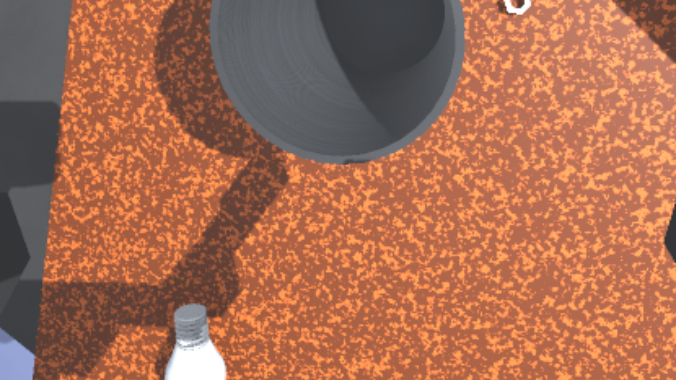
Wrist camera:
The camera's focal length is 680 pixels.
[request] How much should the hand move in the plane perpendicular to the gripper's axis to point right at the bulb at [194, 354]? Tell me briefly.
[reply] Go 74 millimeters to the left and 216 millimeters down.
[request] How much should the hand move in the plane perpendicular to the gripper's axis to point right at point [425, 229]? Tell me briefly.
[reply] Go 40 millimeters to the right and 148 millimeters down.
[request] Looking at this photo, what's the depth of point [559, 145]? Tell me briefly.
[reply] I'd say 300 millimeters.
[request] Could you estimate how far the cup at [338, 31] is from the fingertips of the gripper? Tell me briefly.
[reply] That's about 206 millimeters.
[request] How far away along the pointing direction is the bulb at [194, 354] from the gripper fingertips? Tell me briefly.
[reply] 144 millimeters in the pointing direction.
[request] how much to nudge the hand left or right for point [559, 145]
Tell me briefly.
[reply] Roughly 96 millimeters to the right.
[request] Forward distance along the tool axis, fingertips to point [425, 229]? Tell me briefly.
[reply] Roughly 160 millimeters.
